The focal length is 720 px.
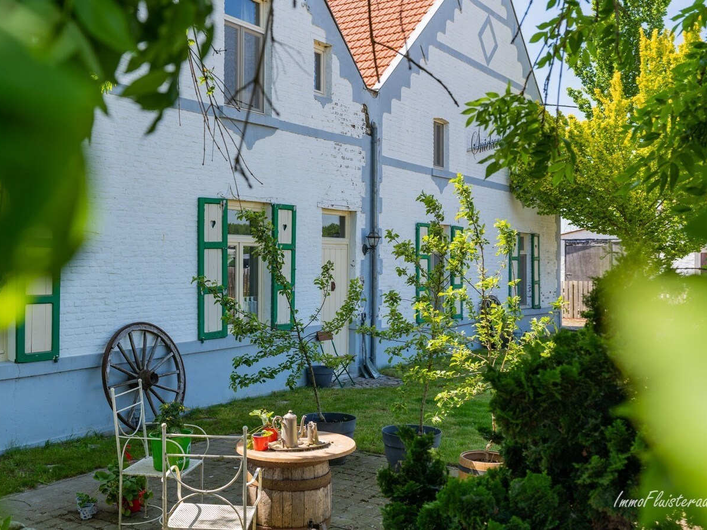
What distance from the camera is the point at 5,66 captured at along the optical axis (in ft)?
0.98

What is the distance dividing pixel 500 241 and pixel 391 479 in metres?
3.32

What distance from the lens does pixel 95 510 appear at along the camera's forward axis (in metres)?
5.47

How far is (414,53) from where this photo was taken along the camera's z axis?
12.7 meters

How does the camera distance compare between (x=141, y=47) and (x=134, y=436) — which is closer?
(x=141, y=47)

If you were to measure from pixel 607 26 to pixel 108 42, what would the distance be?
4.20 m

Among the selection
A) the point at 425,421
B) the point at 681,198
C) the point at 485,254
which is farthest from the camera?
the point at 485,254

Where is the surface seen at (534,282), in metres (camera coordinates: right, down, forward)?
(4.53, 0.44, 18.04)

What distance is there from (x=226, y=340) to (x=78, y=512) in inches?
161

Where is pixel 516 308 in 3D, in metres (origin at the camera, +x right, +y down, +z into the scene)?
(1.44, 0.38, 6.38)

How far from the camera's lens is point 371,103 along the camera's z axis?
1187 cm

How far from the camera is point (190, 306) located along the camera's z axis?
8965mm

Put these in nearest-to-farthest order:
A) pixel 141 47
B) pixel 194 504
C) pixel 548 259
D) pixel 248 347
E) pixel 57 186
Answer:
pixel 57 186, pixel 141 47, pixel 194 504, pixel 248 347, pixel 548 259

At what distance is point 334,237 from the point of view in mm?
11434

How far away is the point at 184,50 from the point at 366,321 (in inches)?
422

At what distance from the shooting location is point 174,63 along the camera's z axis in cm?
114

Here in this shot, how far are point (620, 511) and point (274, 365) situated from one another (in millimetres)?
7894

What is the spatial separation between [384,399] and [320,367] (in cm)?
135

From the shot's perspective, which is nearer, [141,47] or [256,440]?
[141,47]

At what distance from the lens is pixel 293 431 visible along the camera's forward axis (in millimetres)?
5382

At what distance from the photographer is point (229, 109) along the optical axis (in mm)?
9209

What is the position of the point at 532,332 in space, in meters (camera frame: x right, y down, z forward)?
(1.58, 0.60, 6.36)
